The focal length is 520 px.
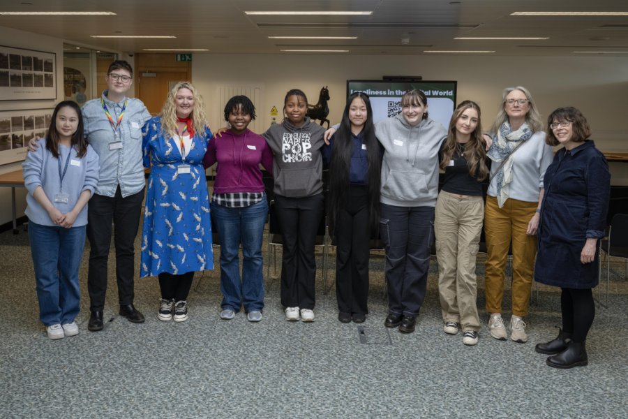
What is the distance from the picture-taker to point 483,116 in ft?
34.6

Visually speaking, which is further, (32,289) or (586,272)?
(32,289)

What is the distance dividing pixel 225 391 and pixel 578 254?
2.08 m

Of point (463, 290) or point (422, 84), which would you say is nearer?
point (463, 290)

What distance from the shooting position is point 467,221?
3.34 metres

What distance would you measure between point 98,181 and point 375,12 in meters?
3.58

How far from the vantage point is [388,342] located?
335 cm

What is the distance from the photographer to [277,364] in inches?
119

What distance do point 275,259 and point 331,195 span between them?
1.43 meters

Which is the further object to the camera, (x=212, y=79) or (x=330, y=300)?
(x=212, y=79)

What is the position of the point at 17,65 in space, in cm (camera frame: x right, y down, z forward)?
(-373, -180, 651)

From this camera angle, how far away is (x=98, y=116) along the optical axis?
3260mm

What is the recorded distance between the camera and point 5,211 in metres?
6.50

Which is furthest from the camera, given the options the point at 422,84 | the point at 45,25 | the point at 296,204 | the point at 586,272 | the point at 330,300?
the point at 422,84

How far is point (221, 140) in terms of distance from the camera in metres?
3.47

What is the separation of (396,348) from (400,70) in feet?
27.2

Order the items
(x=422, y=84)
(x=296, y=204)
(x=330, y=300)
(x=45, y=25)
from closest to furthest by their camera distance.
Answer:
(x=296, y=204) < (x=330, y=300) < (x=45, y=25) < (x=422, y=84)

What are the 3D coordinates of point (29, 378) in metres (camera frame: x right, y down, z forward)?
(-1.53, 0.90, 2.78)

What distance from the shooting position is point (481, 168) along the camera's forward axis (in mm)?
3266

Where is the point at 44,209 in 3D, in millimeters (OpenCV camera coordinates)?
(-1613, -2, 3098)

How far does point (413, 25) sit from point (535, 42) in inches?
99.2

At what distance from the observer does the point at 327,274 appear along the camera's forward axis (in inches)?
183

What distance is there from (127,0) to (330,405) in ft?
13.7
